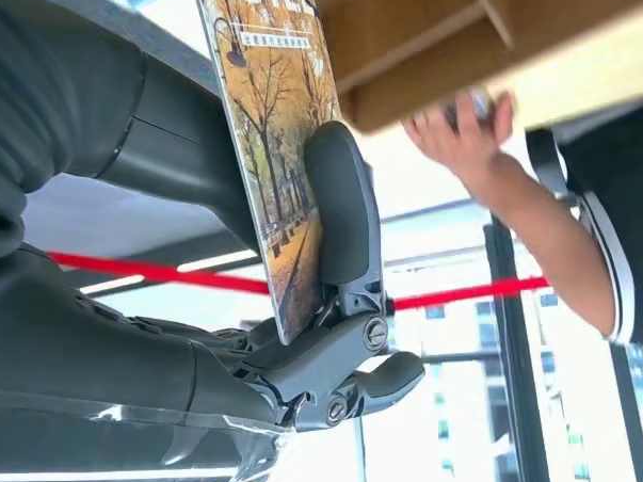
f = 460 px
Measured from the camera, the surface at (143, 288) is 4.0 m away.
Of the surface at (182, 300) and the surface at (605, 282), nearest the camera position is the surface at (605, 282).
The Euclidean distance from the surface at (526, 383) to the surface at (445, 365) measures 0.7 m.
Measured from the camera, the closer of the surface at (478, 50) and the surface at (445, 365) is the surface at (478, 50).
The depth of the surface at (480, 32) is 0.2 m.
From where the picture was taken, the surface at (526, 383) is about 3.3 m away.
